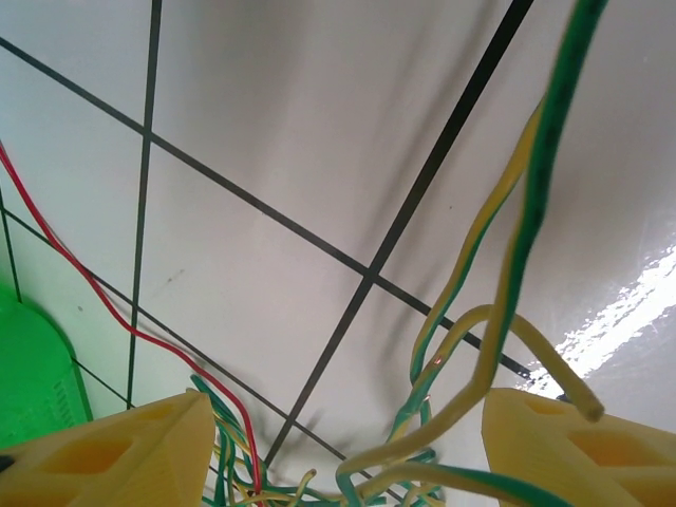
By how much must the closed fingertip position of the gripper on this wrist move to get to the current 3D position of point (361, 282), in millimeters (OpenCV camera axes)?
(6, -26, 51)

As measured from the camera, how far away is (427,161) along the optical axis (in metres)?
0.11

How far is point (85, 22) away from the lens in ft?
0.48

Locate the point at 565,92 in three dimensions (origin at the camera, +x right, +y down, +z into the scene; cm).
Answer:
(5.1, -3.7, 9.3)

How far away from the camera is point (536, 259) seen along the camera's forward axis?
113mm

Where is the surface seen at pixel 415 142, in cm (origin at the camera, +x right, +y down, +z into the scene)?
(2.1, -3.2, 11.4)

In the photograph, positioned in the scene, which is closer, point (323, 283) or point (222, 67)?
point (222, 67)

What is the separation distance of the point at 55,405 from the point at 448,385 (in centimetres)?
25.5

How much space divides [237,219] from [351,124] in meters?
0.06

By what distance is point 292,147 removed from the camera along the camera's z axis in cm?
13.2

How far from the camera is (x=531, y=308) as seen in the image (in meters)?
0.12

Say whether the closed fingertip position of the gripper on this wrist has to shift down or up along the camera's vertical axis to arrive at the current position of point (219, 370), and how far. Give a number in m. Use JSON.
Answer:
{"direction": "down", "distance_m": 0.022}

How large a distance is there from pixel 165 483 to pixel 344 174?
9.1cm

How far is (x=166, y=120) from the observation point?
150 millimetres

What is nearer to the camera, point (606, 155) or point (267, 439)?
point (606, 155)

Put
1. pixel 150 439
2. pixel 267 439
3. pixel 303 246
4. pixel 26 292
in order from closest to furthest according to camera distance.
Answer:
pixel 150 439 → pixel 303 246 → pixel 267 439 → pixel 26 292

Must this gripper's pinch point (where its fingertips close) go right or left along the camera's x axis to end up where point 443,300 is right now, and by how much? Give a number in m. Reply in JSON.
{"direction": "right", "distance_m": 0.031}

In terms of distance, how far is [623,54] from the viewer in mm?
86

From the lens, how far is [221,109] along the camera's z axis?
13.7cm

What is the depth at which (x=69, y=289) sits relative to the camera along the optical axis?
24.2 centimetres

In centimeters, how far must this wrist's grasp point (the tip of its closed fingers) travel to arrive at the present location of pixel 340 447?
11.3

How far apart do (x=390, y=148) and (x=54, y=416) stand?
0.930ft

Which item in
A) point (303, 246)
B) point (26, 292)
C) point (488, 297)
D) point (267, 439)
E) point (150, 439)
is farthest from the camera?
point (26, 292)

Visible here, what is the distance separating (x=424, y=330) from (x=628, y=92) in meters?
0.09

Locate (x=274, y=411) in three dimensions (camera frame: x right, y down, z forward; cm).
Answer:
(-3.1, 7.5, 20.4)

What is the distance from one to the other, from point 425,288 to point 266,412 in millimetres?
118

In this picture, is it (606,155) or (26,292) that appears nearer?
(606,155)
